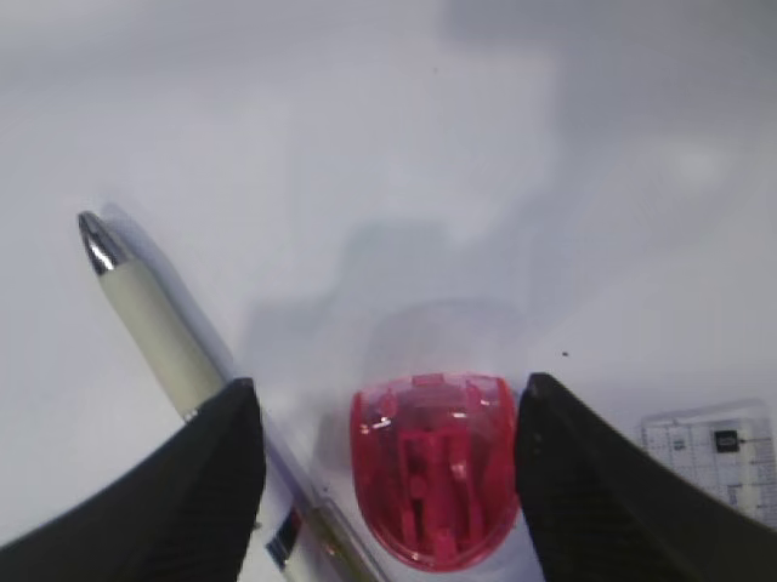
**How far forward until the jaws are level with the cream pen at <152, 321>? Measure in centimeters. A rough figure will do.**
Roughly 2 centimeters.

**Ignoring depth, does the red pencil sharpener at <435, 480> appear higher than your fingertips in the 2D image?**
No.

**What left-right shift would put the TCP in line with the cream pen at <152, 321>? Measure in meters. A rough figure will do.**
Roughly 0.05 meters left.

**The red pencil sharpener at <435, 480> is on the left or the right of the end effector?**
I'd say right.

